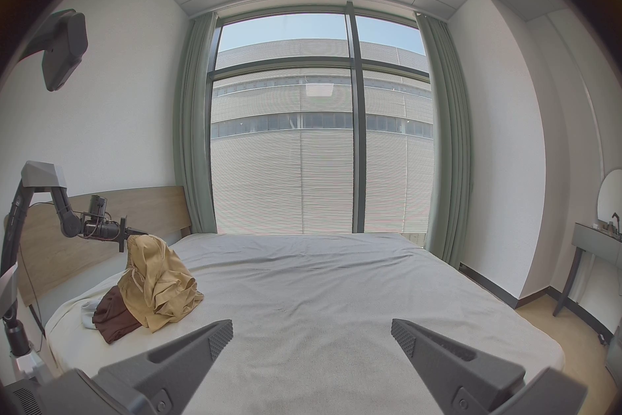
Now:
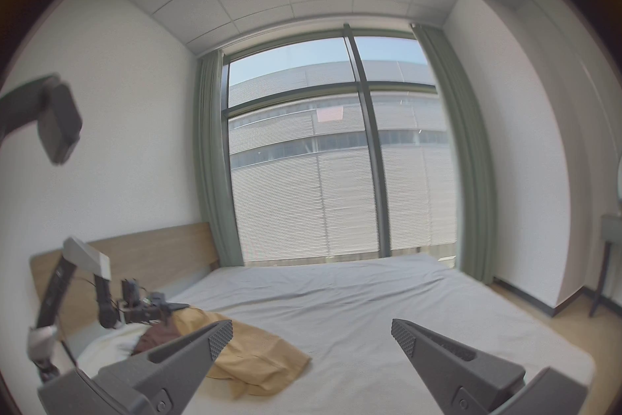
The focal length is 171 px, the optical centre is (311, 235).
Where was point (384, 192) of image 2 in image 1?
[363, 172]
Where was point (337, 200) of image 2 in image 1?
[316, 176]
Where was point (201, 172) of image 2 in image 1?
[180, 135]
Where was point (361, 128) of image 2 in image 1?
[349, 109]
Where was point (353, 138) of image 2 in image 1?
[339, 118]
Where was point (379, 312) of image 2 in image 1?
[348, 277]
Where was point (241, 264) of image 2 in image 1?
[214, 231]
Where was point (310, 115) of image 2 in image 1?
[299, 90]
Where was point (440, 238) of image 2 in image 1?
[412, 228]
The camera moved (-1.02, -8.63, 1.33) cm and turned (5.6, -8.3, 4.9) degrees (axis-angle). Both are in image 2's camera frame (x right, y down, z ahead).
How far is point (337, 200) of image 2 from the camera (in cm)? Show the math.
Same point in image 1: (316, 176)
Lens distortion: small
With the camera's turn undone = (316, 176) rotated by (-5.6, 8.3, -4.9) degrees = (336, 192)
Parallax in y = 192 - 200 = -8 px, too small to triangulate
Depth ≈ 154.9 cm
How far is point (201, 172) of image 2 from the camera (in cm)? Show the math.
Same point in image 1: (180, 135)
Lens distortion: too large to triangulate
Depth ≈ 144.9 cm
